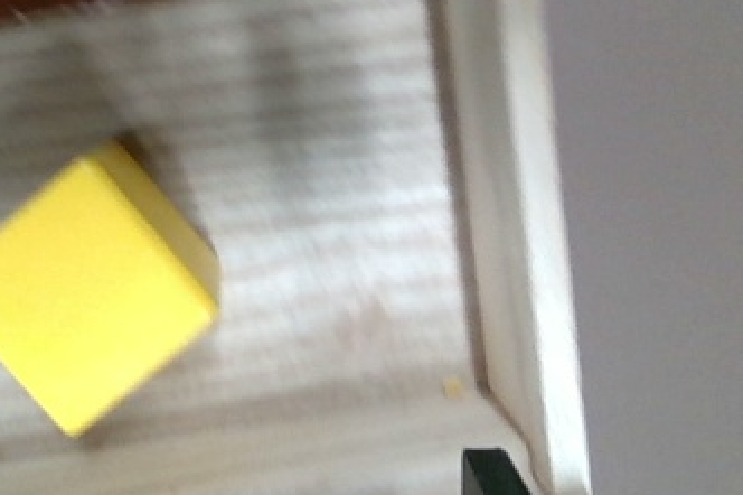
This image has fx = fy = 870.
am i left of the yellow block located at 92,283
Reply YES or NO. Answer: NO.
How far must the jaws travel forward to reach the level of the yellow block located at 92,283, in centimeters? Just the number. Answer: 4.4
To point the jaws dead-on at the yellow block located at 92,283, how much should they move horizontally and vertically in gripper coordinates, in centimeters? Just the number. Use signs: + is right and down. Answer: [-2.9, -2.4]
